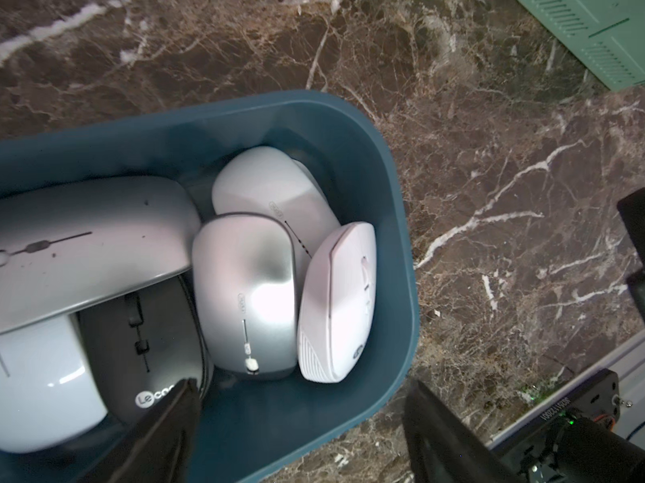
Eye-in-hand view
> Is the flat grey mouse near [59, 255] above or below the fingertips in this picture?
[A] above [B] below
A
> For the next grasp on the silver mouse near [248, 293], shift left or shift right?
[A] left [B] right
A
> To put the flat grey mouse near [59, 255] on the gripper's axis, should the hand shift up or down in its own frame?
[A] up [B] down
A
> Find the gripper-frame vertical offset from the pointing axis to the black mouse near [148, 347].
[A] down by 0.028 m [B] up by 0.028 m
A
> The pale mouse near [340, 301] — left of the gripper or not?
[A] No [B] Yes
A
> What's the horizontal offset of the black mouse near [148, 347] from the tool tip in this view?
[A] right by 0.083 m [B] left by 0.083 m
B
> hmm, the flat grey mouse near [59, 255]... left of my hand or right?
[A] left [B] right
A
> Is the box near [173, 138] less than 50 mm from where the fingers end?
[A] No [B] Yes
A
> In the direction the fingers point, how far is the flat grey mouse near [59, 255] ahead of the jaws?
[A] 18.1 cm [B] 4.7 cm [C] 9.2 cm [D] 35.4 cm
B
